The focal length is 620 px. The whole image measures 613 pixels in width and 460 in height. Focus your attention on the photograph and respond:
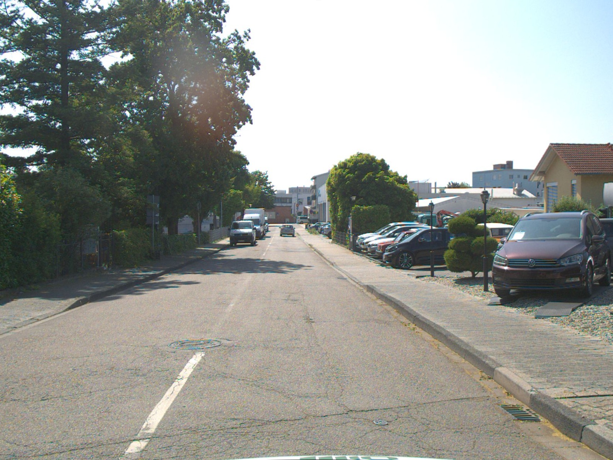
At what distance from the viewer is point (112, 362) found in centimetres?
716

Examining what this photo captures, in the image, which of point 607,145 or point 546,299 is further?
point 607,145

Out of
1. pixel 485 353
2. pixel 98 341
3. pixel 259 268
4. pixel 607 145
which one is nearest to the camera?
pixel 485 353

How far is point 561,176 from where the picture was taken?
4412 cm

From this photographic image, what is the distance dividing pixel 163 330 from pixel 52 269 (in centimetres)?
967

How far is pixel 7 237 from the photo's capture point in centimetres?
1435

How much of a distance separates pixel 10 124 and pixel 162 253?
36.3 ft

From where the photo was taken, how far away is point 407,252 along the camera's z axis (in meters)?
25.0

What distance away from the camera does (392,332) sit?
948cm

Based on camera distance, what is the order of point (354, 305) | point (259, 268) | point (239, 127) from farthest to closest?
point (239, 127), point (259, 268), point (354, 305)

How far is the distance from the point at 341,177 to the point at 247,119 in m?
11.1

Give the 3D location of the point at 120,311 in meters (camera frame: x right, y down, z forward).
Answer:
(-3.47, 1.46, 11.64)

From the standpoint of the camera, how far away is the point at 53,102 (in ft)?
79.8

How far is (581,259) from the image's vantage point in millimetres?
11530

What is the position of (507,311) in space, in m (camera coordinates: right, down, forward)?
(3.63, 1.40, 11.09)

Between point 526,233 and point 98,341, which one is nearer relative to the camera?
point 98,341

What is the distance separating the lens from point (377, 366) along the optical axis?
6943mm

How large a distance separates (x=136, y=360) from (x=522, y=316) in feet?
20.8

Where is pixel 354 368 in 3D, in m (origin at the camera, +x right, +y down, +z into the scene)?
(0.54, 1.47, 6.91)

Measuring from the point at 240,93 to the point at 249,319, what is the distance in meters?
27.2

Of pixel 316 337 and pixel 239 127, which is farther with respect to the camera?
pixel 239 127

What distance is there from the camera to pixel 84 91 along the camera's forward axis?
24481mm

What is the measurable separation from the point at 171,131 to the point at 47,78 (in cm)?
815
